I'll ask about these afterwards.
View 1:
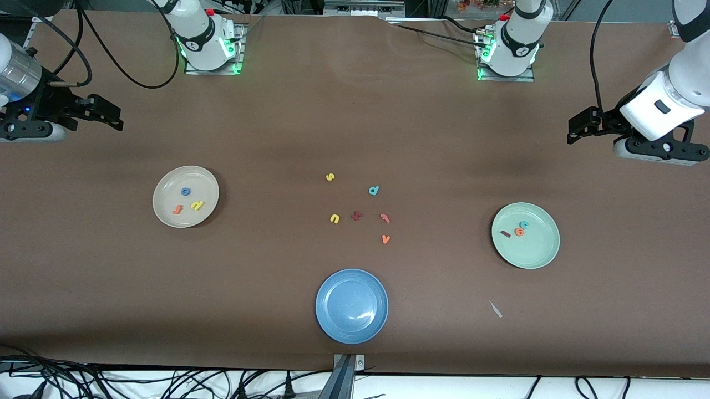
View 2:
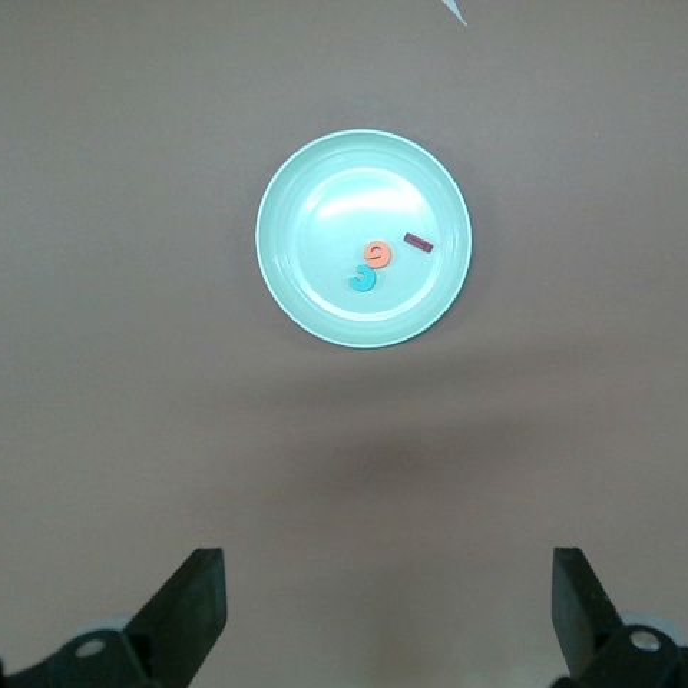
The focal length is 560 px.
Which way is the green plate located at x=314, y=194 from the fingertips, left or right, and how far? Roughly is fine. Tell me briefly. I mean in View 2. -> 0.09 meters to the left, roughly.
